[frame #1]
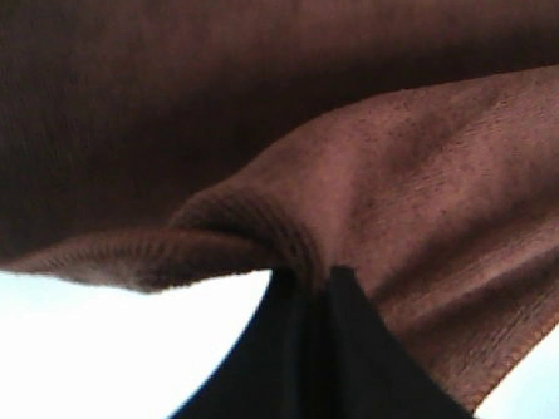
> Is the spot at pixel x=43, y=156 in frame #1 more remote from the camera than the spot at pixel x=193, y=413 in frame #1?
yes
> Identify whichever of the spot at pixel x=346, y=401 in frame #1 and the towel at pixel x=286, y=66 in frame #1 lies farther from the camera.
the towel at pixel x=286, y=66 in frame #1
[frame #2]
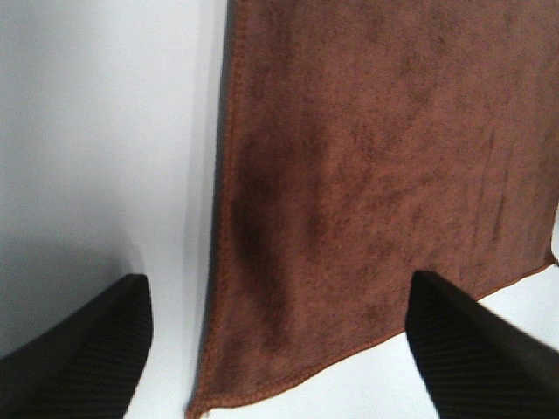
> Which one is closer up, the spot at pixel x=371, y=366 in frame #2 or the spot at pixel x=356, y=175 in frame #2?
the spot at pixel x=356, y=175 in frame #2
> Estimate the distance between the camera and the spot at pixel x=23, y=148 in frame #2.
10.0cm
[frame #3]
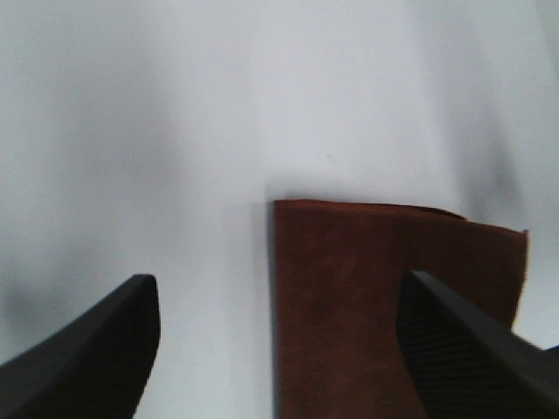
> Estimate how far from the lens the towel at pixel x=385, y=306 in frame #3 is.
29.3cm
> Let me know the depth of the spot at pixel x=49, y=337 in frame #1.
18.7cm
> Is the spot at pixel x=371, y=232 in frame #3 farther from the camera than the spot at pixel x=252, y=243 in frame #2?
yes
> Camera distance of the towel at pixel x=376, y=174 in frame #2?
18.9cm
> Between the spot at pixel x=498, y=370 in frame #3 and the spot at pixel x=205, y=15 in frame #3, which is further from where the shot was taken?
the spot at pixel x=205, y=15 in frame #3
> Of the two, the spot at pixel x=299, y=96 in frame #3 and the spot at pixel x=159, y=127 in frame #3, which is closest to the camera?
the spot at pixel x=159, y=127 in frame #3
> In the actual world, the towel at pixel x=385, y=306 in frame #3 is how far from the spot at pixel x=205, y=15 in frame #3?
22.2cm
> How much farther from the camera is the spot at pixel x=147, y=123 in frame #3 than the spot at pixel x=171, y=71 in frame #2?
12.5cm
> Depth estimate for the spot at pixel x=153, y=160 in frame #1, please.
18.5cm
